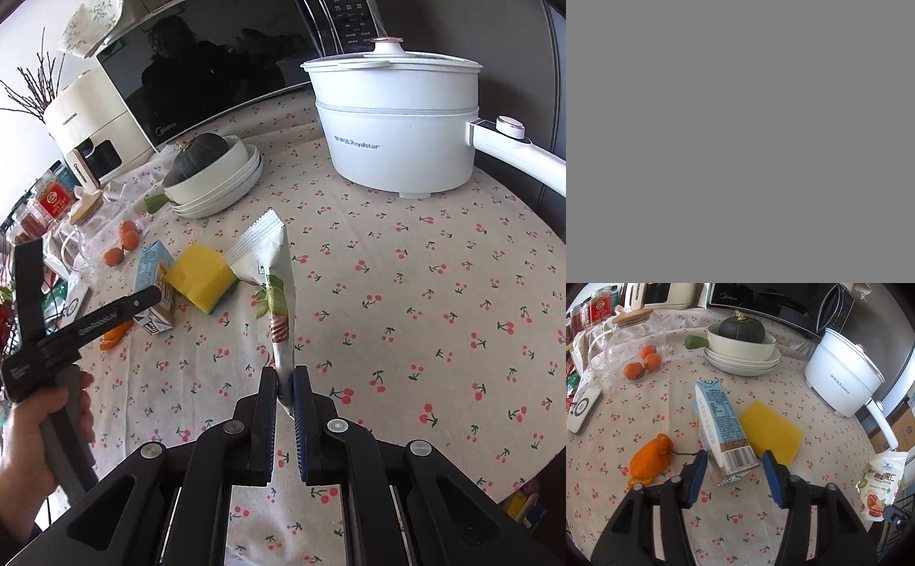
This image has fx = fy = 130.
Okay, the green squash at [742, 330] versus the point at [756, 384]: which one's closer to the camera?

The green squash at [742, 330] is the nearer one.

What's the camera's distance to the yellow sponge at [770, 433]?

It's about 6.2 inches away.

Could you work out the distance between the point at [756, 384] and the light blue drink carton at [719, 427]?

Estimated: 6.7 inches.

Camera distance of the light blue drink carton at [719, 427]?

Roughly 4.7 inches.

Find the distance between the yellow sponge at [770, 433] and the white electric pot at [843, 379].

Approximately 9.7 inches.

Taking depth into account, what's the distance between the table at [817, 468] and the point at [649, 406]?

10.8 inches

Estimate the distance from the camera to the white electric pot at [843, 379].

8.9 inches from the camera.

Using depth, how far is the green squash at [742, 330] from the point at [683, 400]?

Somewhere around 6.6 inches.

